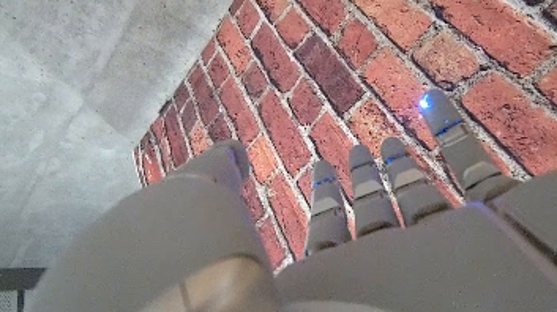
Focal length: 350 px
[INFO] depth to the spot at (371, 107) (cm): 54.5
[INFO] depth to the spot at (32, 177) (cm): 108.3
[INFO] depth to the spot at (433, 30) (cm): 49.7
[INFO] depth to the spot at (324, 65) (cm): 63.4
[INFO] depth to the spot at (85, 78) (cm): 94.1
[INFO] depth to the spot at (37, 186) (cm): 111.1
